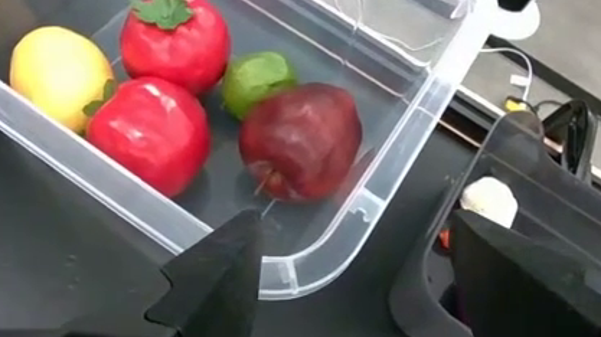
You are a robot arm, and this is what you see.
> Would nudging the dark red apple rightward in the camera's view give it more room from the yellow lemon?
yes
> If the dark red apple is dragged toward the yellow lemon, which side of the dark red apple leads, right or left?
left
> If a loop walks image rows from top to bottom, which of the dark red apple or the yellow lemon does it hit last?
the dark red apple
